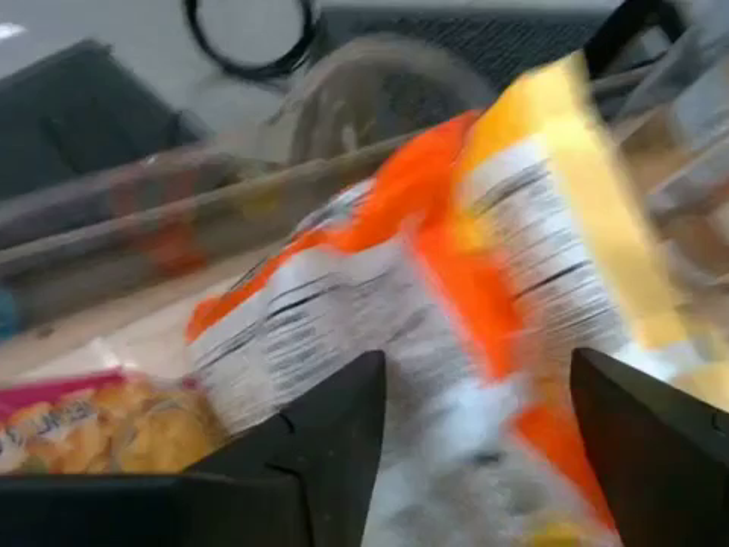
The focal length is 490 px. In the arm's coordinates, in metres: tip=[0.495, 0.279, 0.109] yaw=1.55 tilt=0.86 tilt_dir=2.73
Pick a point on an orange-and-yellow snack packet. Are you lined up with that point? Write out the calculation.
Orange-and-yellow snack packet: pixel (471, 289)
Spot straight below the gripper: (474, 364)
Error right in the picture ≈ -0.004 m
Error up in the picture ≈ 0.014 m
Picture right, in the arm's axes = (cos(yaw), sin(yaw)) = (cos(1.55), sin(1.55)) = (0.021, 1.000)
Picture up, in the arm's axes = (-sin(yaw), cos(yaw)) = (-1.000, 0.021)
Move = error right · picture right + error up · picture up = -0.004 · (0.021, 1.000) + 0.014 · (-1.000, 0.021) = (-0.014, -0.004) m
Target = tip + move = (0.495, 0.279) + (-0.014, -0.004) = (0.481, 0.275) m
Length of the move = √((-0.014)² + (-0.004)²) = 0.015 m
Lined up (within 0.02 m)? 0.015 < 0.02, so yes
